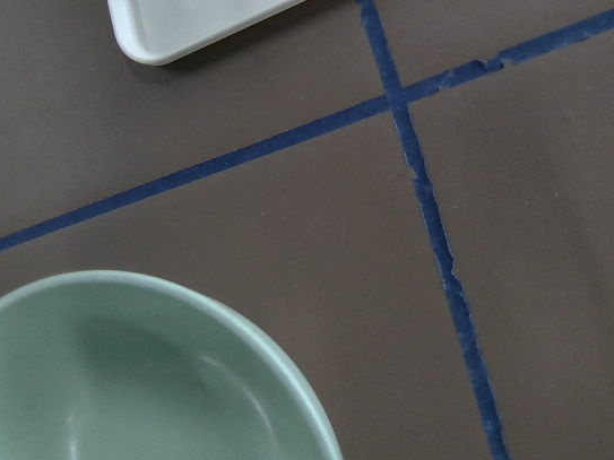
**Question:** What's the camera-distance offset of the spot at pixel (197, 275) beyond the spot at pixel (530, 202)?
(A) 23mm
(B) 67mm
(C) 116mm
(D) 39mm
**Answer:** B

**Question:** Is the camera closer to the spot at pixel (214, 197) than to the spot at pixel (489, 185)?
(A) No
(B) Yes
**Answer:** A

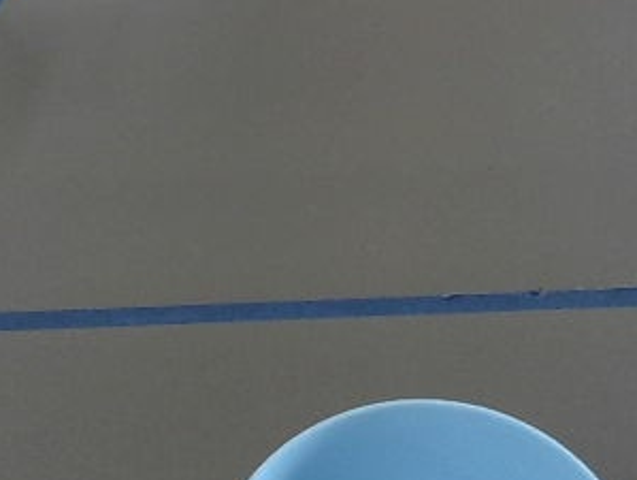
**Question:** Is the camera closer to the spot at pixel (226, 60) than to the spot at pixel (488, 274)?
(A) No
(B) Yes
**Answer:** A

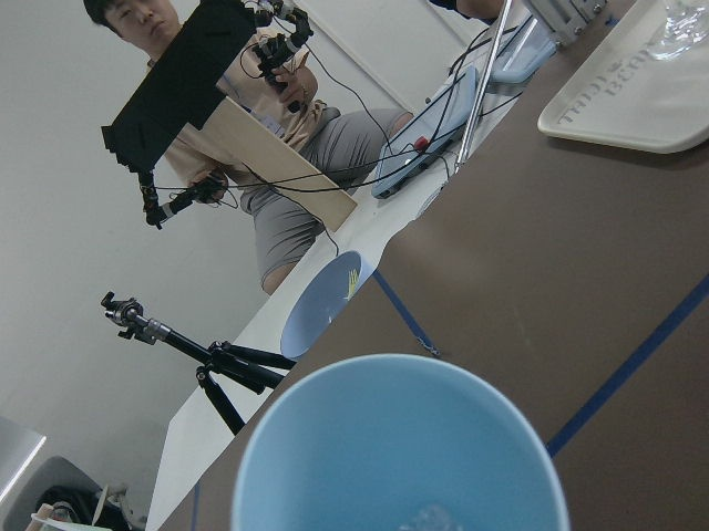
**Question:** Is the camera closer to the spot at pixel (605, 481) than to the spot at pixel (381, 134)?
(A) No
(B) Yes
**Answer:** B

